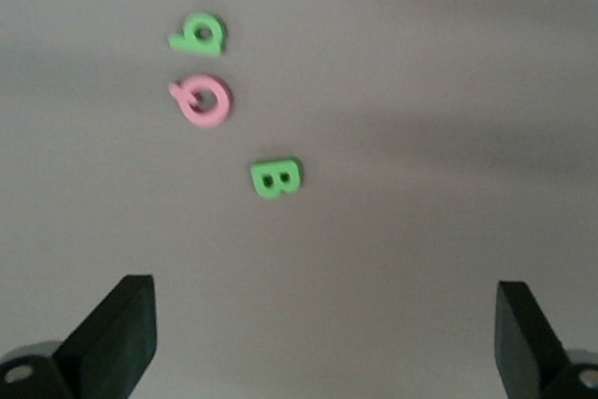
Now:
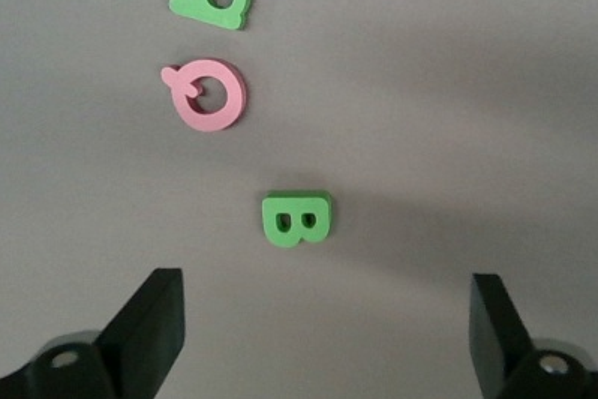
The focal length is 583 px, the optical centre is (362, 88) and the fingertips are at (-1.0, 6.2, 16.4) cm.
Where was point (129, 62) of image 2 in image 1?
[144, 84]
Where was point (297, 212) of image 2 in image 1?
[276, 173]
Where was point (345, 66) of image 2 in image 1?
[296, 70]
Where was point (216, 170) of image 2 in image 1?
[215, 151]
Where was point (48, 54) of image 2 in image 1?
[85, 85]
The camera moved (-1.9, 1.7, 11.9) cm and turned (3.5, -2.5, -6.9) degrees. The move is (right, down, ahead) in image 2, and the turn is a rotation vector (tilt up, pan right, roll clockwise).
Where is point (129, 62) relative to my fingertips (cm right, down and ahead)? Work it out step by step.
Same point in image 1: (144, 84)
Lens distortion: small
Without the rotation = (144, 84) rotated by (-3.5, 2.5, 6.9) degrees = (172, 95)
Shift in x = 172 - 129 = 43 px
Pixels from centre = 172 - 362 = -190 px
Depth = (focal length × move right - pixels from centre × move ahead) / shift = (583 × (-1.9) - (-190) × 11.9) / 43 = (-1107.7 - (-2261)) / 43 = 1153.3 / 43 = 26.8 cm
Right of the camera = (x - centre x) × depth / focal length = (129 - 362) × 26.8 / 583 = -10.7 cm
Down from the camera = (y - centre y) × depth / focal length = (62 - 88) × 26.8 / 583 = -1.2 cm
Offset = (right, down, depth) - fingertips = (-10.7, -1.2, 26.8) - (-1.0, 6.2, 16.4) = (-9.7, -7.4, 10.4) cm
Between the fingers? no
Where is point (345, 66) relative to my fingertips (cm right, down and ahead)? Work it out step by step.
Same point in image 1: (296, 70)
Lens distortion: small
Without the rotation = (296, 70) rotated by (-3.5, 2.5, 6.9) degrees = (322, 99)
Shift in y = 99 - 66 = 33 px
Pixels from centre = 99 - 88 = 11 px
Depth = (focal length × move down - pixels from centre × move ahead) / shift = (583 × 1.7 - 11 × 11.9) / 33 = (991.1 - 130.9) / 33 = 860.2 / 33 = 26.1 cm
Right of the camera = (x - centre x) × depth / focal length = (345 - 362) × 26.1 / 583 = -0.8 cm
Down from the camera = (y - centre y) × depth / focal length = (66 - 88) × 26.1 / 583 = -1.0 cm
Offset = (right, down, depth) - fingertips = (-0.8, -1.0, 26.1) - (-1.0, 6.2, 16.4) = (0.2, -7.2, 9.7) cm
Between the fingers? no
